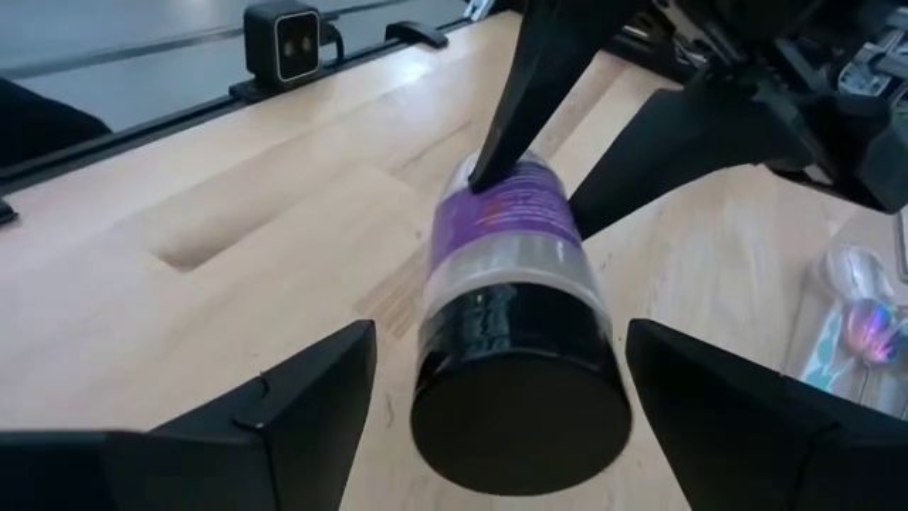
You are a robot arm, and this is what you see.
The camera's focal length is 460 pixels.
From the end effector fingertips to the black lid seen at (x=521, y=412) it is 3.1 cm.
